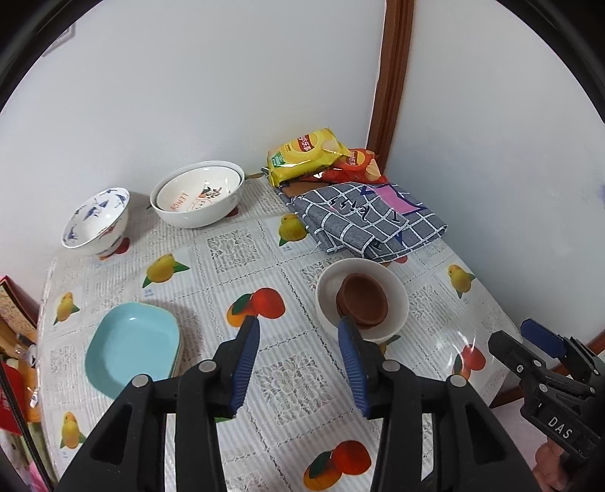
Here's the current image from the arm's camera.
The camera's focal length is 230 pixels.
The depth of pixel x=422, y=352 is 288 mm.
The depth of pixel x=433, y=120 is 449 mm.
The depth of the desk at x=287, y=386 is 256 mm.
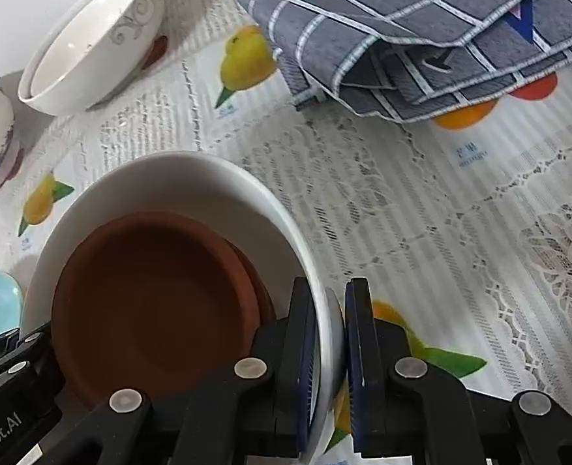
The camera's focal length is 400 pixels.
The depth of pixel x=177, y=380 is 123 mm.
The depth of the folded grey checked cloth at x=452, y=24 is 190 mm.
The depth of pixel x=272, y=87 is 274 mm.
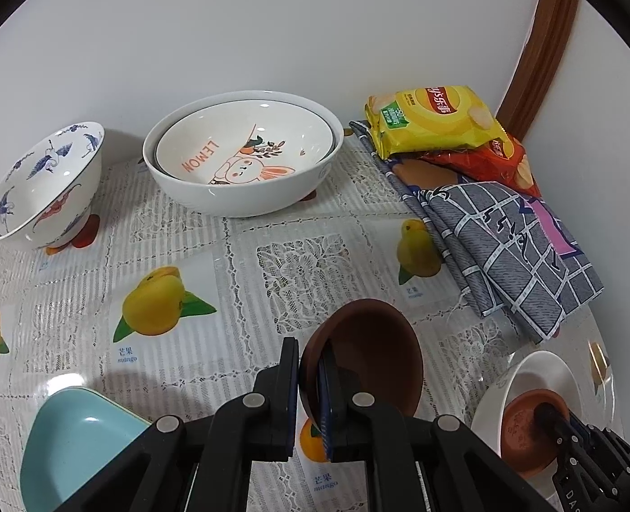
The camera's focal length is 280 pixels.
The depth of the tablecloth at x=229, y=250 is 232 mm.
The depth of pixel x=196, y=95 is 285 mm.
The depth of the dark brown dish at x=368, y=359 is 132 mm.
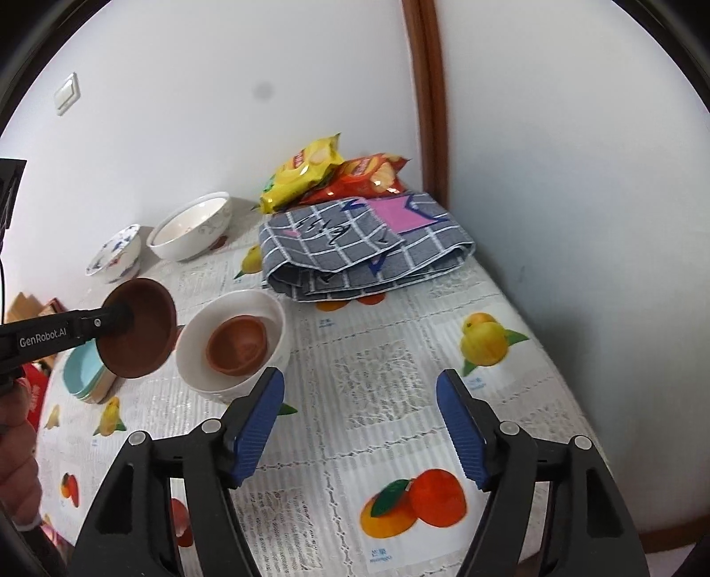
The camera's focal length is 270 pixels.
The depth of pixel x=455, y=335 is 271 mm.
The depth of pixel x=475, y=162 is 450 mm.
The depth of pixel x=293, y=405 is 242 mm.
